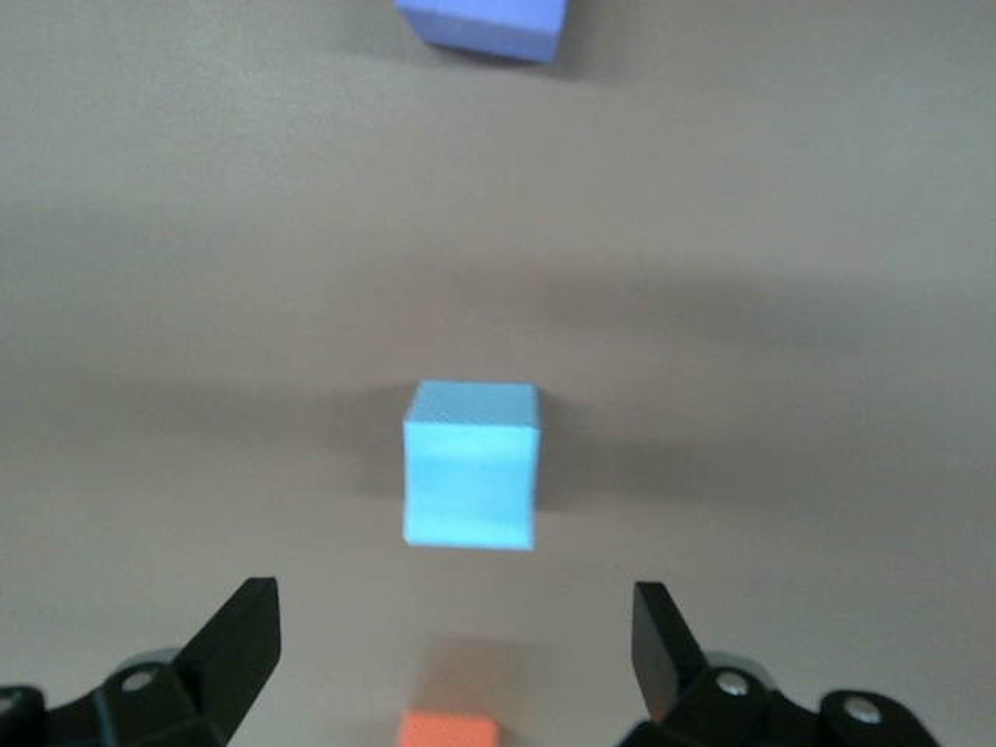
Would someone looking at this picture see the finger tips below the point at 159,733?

no

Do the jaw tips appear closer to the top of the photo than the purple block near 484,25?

no

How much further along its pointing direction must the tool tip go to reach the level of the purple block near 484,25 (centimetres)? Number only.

8.3

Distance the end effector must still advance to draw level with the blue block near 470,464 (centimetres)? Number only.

10.5

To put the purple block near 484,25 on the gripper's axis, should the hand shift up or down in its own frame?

up

